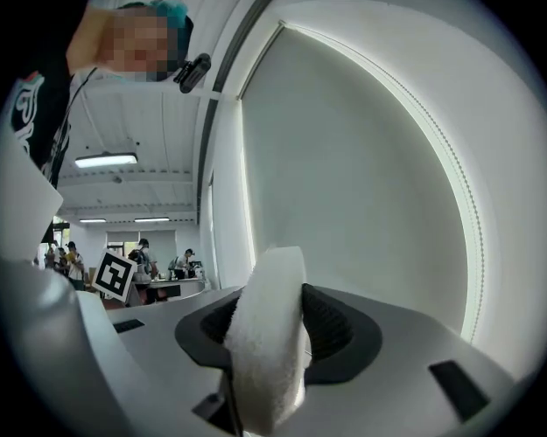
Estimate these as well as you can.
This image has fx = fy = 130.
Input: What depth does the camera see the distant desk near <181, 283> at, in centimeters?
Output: 18.4 cm
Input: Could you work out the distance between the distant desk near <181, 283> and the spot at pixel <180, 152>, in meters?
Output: 2.693 m
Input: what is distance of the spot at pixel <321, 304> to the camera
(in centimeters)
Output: 7.5 cm
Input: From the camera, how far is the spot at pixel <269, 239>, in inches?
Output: 23.3 in
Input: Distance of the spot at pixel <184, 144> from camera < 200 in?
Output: yes
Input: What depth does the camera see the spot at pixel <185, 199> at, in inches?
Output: 139.9 in
